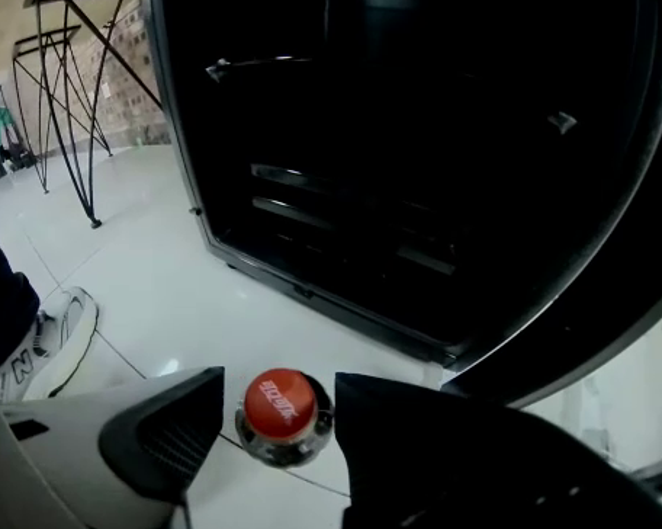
distance from camera to point (188, 255) (m) = 0.350
farther of the soda bottle at (279, 404) and the floor at (173, 292) = floor
direct distance the soda bottle at (279, 404)–the floor at (173, 292) (m) = 0.316
camera proximity point (423, 260) vs point (96, 278) = point (423, 260)
